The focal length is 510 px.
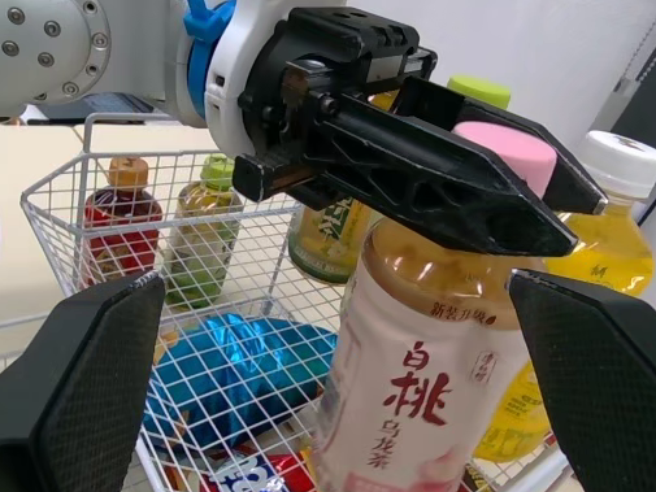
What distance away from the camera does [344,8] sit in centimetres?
17.4

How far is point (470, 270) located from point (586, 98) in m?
0.676

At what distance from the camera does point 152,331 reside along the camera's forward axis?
0.302ft

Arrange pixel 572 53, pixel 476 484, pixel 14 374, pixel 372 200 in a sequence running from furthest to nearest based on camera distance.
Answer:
pixel 572 53
pixel 476 484
pixel 372 200
pixel 14 374

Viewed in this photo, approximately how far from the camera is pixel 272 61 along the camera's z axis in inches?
6.31

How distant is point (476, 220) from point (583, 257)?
0.325ft

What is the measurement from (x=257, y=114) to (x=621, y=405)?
13.0 centimetres

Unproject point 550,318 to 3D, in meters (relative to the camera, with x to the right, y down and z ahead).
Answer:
(0.039, 0.013, 0.092)

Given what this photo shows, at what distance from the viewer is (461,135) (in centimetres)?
14.0

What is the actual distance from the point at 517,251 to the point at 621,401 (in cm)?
5.7

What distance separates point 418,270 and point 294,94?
0.209 feet

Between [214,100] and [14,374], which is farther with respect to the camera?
[214,100]

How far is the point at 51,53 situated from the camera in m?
0.184

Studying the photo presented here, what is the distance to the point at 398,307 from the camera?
0.150 meters

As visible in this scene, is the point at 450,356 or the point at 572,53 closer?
the point at 450,356

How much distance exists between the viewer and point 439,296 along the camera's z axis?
0.142 m

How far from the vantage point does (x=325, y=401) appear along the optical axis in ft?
0.642

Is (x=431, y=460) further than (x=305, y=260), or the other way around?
(x=305, y=260)

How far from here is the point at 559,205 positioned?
0.526 ft

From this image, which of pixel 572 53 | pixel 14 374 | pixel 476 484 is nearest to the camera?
pixel 14 374

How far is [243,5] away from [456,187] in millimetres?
90

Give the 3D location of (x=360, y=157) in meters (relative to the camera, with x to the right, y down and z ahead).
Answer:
(0.009, -0.025, 0.142)

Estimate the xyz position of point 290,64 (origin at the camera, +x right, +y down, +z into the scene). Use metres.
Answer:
(-0.011, -0.054, 0.150)
